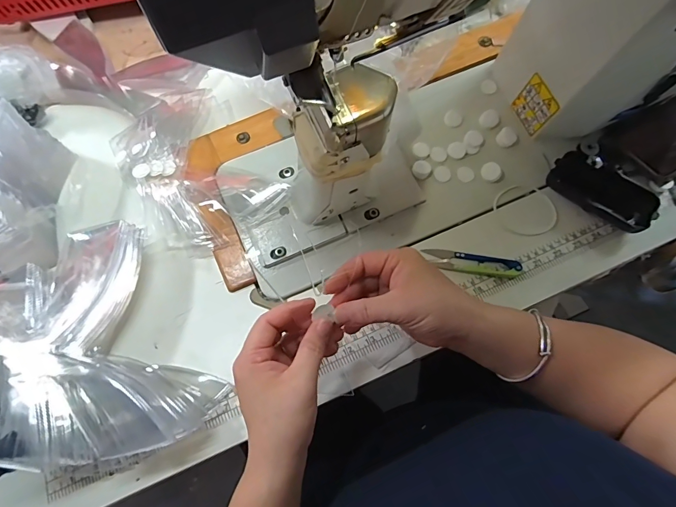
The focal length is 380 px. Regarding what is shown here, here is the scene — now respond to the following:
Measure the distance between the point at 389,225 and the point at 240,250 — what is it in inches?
6.75

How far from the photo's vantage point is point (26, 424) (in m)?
0.316

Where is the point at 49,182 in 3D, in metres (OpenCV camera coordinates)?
(-0.353, -0.087, 0.461)

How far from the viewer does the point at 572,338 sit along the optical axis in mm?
329

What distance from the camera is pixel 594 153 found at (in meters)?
0.461

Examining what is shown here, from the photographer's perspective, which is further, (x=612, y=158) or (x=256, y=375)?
(x=612, y=158)

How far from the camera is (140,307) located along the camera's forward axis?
1.365 ft

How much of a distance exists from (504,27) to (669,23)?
227 mm

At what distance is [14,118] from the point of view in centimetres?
42.0

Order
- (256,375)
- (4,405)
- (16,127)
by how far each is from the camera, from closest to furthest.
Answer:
(256,375)
(4,405)
(16,127)

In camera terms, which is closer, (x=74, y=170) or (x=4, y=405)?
(x=4, y=405)

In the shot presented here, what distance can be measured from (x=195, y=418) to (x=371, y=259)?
0.215m

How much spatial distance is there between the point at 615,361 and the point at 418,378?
345 millimetres

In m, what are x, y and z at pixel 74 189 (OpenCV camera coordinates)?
(-0.328, -0.079, 0.470)

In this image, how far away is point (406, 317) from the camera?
0.989ft

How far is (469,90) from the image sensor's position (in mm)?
493

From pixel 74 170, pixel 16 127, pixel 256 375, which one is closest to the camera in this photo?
pixel 256 375

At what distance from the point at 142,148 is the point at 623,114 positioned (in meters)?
0.555

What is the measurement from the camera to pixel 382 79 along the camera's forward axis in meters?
0.282

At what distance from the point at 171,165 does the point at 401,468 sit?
0.418 m

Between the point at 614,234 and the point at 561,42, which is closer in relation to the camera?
the point at 561,42

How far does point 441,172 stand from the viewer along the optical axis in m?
0.457

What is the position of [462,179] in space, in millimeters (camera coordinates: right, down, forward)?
(147, -88, 459)
